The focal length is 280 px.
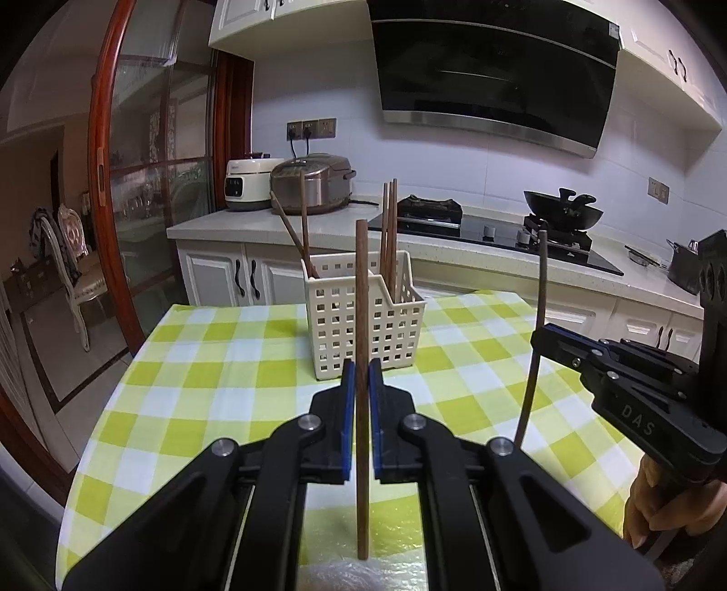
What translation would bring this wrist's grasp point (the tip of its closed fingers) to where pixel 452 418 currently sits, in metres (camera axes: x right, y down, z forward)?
(0.109, 0.110, 0.175)

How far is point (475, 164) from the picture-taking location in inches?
39.68

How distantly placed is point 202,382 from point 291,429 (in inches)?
13.48

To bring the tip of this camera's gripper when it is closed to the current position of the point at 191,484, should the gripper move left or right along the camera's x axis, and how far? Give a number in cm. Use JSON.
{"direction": "left", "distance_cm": 4.2}

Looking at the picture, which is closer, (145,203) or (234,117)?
(145,203)

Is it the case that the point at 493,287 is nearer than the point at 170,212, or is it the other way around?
the point at 493,287

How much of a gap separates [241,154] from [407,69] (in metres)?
0.934

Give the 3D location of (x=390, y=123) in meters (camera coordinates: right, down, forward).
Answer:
(0.117, -0.752, 1.032)

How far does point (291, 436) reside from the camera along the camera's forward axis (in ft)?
0.233

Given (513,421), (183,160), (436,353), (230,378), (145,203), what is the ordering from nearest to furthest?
(513,421) → (230,378) → (436,353) → (145,203) → (183,160)

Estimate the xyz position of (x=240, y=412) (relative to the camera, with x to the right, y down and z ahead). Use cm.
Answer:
(-14.9, 13.8, 30.0)

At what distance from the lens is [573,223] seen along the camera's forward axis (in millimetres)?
662

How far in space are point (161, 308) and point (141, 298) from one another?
0.472 ft

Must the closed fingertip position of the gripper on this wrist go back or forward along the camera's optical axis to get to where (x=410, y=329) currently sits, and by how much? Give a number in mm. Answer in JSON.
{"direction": "forward", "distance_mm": 228}

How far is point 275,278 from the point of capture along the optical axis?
2.732 feet

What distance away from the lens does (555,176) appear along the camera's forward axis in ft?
2.990

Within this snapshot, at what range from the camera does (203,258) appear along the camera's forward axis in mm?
897

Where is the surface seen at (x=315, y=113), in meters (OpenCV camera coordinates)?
(-0.222, -0.866, 1.092)

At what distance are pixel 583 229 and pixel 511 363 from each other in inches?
25.47

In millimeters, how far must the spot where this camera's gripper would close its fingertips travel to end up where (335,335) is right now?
205

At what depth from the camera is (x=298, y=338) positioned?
0.448m

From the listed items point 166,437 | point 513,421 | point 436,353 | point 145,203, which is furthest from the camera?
point 145,203

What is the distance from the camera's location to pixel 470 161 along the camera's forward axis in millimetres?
1008

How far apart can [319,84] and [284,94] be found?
0.194m

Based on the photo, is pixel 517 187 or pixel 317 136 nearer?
pixel 517 187

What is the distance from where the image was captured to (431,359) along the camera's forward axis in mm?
409

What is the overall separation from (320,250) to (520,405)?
0.597m
